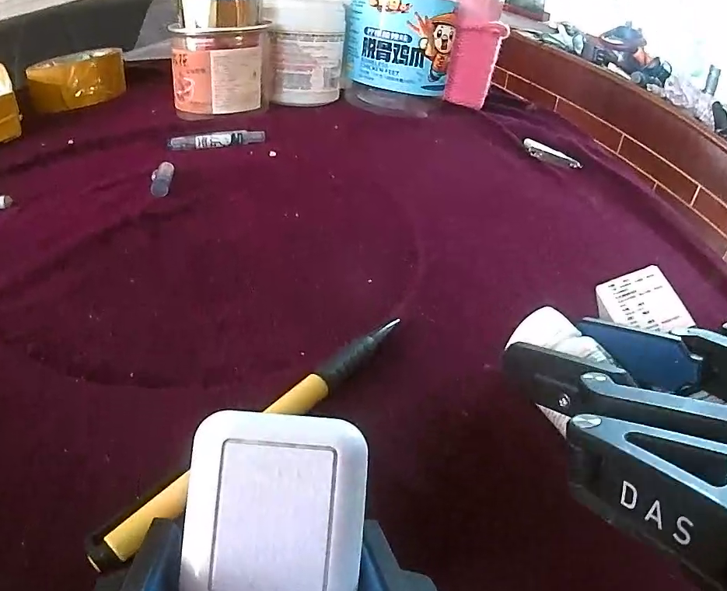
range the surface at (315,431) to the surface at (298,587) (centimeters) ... 3.3
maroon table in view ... yes
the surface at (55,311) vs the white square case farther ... surface at (55,311)
